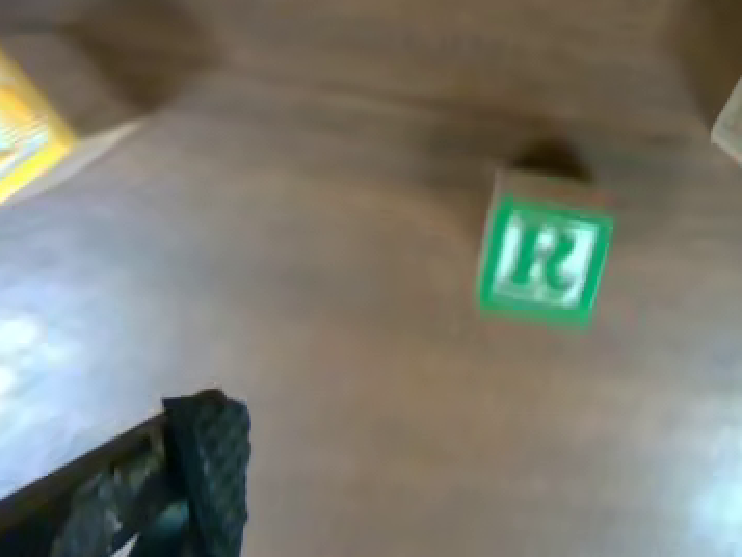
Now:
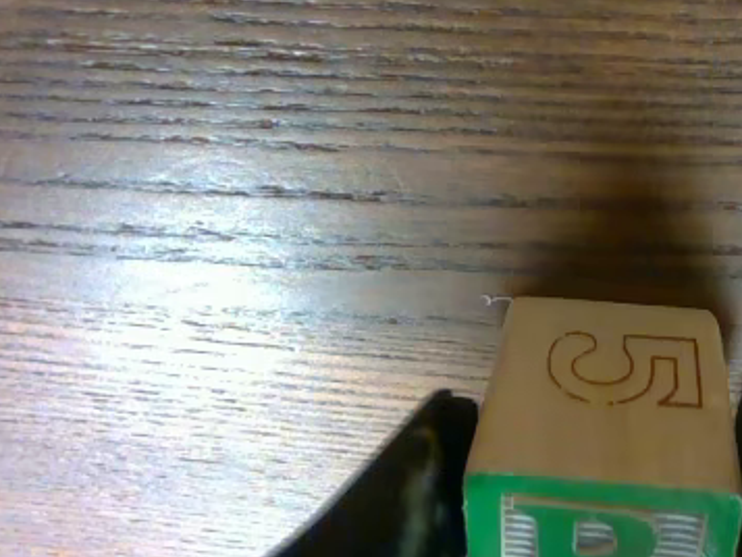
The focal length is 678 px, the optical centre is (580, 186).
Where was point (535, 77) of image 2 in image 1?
[547, 61]
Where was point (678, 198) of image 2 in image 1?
[601, 128]
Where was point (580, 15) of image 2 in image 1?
[572, 37]
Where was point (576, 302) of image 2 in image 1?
[546, 177]
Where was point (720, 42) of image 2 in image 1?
[627, 57]
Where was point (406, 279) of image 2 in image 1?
[459, 158]
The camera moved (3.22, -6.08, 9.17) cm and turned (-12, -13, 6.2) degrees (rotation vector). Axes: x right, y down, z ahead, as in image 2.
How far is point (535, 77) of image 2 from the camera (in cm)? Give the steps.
Same point in image 1: (547, 61)
Lens distortion: small
Without the rotation = (547, 61) rotated by (12, 13, -6.2) degrees = (683, -101)
Parallax in y = -101 − 77 = -178 px
Pixels from centre = -101 − 186 = -287 px
Depth = (focal length × move down − pixels from centre × move ahead) / parallax = (678 × (-6.08) − (-287) × 9.17) / (-178) = (-4122.24 − (-2631.79)) / (-178) = -1490.45 / (-178) = 8.4 cm
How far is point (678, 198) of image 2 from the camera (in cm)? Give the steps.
Same point in image 1: (601, 128)
Lens distortion: small
Without the rotation = (601, 128) rotated by (12, 13, -6.2) degrees = (748, -36)
Parallax in y = -36 − 198 = -234 px
Pixels from centre = -36 − 186 = -222 px
Depth = (focal length × move down − pixels from centre × move ahead) / parallax = (678 × (-6.08) − (-222) × 9.17) / (-234) = (-4122.24 − (-2035.74)) / (-234) = -2086.5 / (-234) = 8.9 cm
